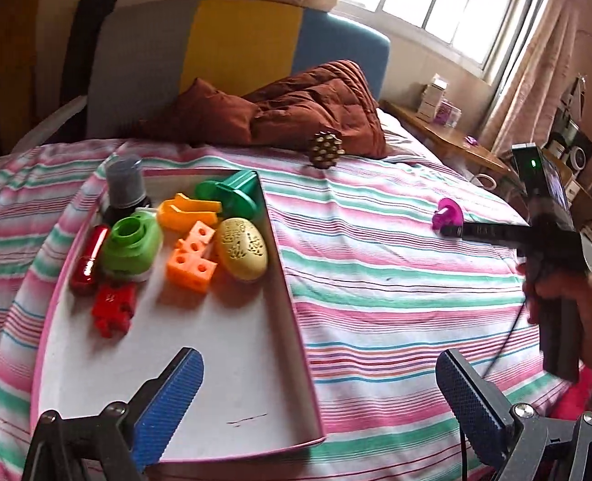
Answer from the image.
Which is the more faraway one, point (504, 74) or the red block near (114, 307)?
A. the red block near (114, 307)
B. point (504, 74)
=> B.
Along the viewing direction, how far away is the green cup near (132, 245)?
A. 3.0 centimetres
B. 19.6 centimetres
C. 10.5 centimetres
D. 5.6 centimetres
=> B.
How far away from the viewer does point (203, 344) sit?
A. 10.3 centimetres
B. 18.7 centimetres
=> B.
